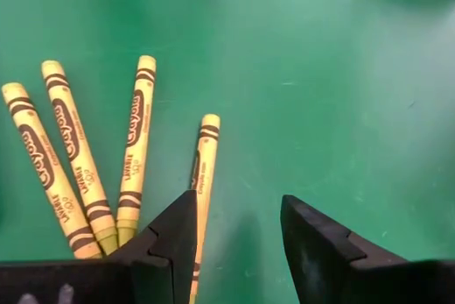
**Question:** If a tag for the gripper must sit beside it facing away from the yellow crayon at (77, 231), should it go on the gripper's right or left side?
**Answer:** right

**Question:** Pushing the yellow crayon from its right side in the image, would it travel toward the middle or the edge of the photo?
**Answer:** the edge

